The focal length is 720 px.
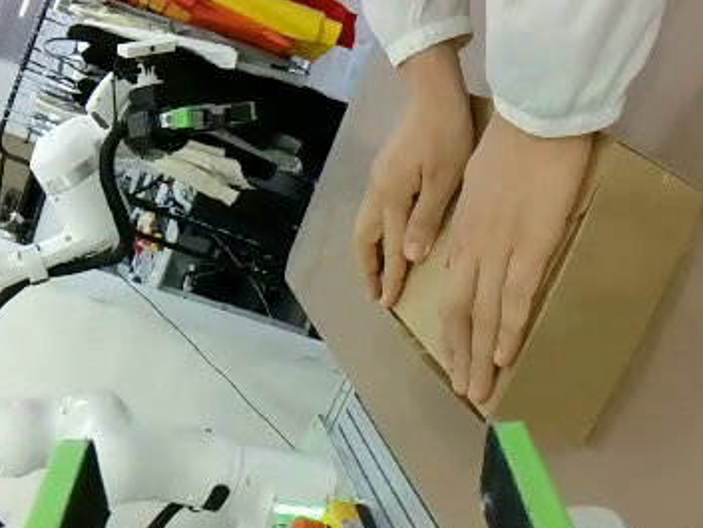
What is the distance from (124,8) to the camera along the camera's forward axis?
6.123 feet

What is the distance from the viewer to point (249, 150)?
2.08 m

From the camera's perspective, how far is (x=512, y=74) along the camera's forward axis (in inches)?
14.98

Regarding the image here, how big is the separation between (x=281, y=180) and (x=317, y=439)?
4.455 ft

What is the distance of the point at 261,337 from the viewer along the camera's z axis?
222.9cm

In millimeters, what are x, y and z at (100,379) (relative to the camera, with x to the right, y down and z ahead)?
(-708, 334, 1955)

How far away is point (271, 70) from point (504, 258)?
1.74 metres

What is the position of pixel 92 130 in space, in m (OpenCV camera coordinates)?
(-0.324, -0.168, 0.859)

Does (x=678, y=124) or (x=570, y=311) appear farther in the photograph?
(x=678, y=124)

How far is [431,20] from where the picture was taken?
1.551 feet

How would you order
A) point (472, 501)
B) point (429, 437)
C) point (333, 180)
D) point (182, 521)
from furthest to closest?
point (182, 521)
point (333, 180)
point (429, 437)
point (472, 501)

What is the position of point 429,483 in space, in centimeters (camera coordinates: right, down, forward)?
(6.8, 18.5, 59.3)

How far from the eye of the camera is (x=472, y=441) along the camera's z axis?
1.837ft

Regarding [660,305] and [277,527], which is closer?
[660,305]

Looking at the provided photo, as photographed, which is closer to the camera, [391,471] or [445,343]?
[445,343]

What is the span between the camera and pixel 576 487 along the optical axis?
44.0 centimetres

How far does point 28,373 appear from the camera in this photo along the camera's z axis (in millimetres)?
1883

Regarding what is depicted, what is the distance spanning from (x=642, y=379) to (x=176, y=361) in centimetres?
176.5

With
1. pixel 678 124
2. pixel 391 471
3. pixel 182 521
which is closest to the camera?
pixel 678 124

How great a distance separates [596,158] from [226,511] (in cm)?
76.3

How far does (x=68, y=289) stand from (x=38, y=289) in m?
0.08

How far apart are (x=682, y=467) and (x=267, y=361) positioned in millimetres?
1863

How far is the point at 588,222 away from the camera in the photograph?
389 mm
